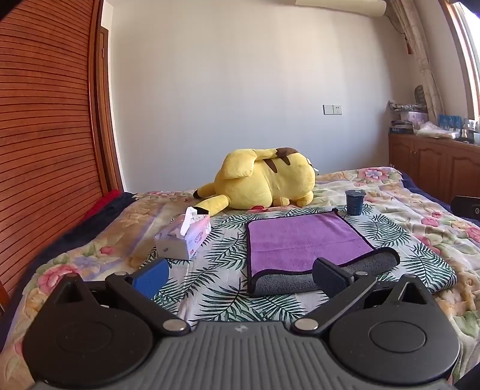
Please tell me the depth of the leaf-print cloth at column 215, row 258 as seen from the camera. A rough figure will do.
I'd say 48 centimetres.

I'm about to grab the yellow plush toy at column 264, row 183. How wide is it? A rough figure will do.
About 21 centimetres.

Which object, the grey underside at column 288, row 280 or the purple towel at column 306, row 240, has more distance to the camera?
The purple towel lies farther out.

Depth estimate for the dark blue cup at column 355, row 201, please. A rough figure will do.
I'd estimate 60 centimetres.

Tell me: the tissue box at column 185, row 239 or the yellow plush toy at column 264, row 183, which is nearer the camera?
The tissue box sits closer.

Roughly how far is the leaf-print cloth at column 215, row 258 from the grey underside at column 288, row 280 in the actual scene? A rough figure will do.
roughly 19 centimetres

